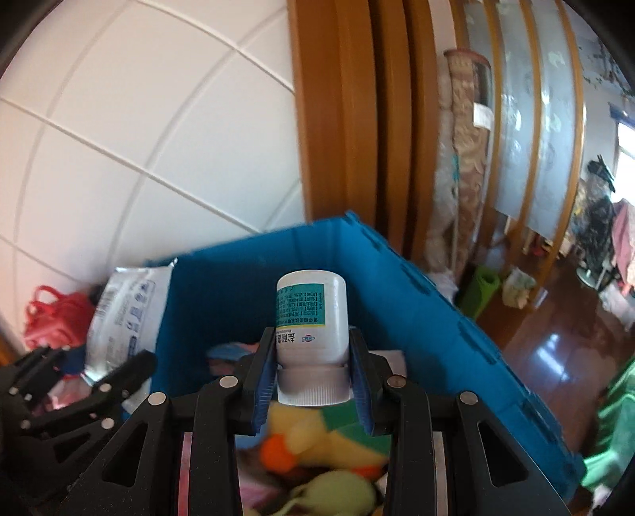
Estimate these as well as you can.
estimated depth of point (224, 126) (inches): 21.6
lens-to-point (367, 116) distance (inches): 21.8
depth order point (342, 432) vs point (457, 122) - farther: point (457, 122)
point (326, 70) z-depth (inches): 18.6
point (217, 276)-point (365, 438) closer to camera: point (365, 438)
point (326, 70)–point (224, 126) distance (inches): 12.2
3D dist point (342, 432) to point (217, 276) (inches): 13.7
